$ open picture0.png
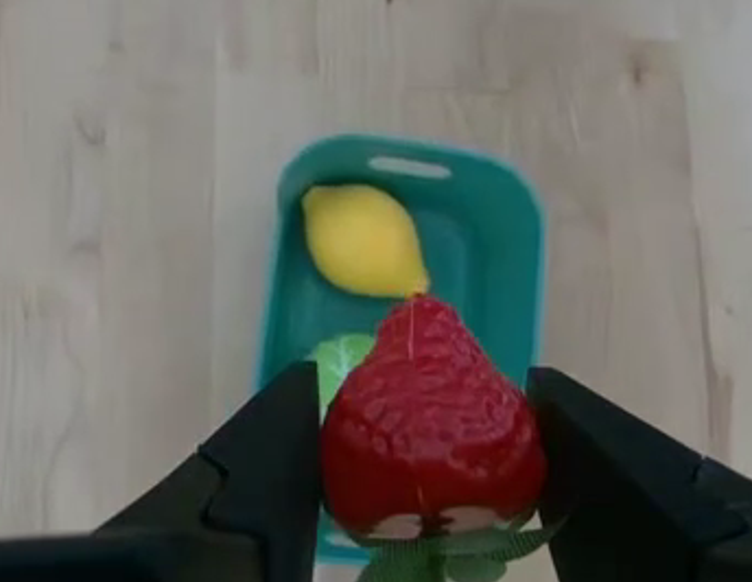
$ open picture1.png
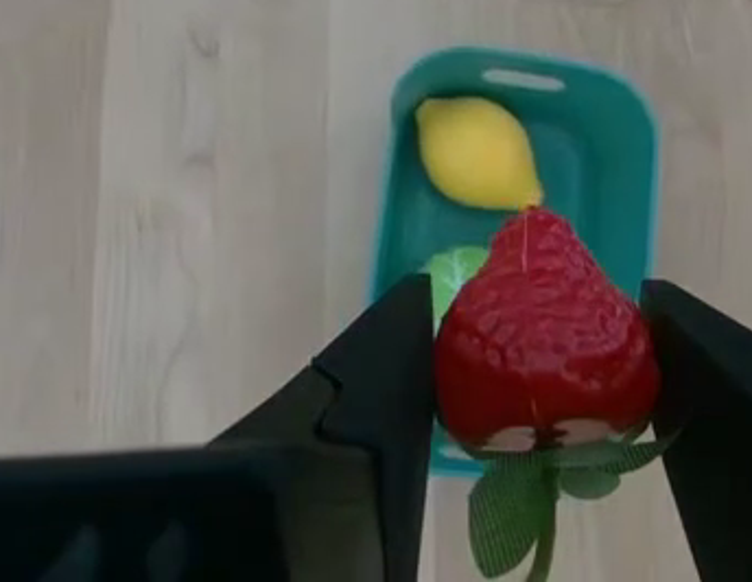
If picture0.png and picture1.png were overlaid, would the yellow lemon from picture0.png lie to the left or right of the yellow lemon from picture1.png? Left.
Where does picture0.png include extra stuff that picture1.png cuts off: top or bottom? Top.
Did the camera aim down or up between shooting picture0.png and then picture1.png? Down.
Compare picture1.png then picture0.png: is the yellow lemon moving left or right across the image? Left.
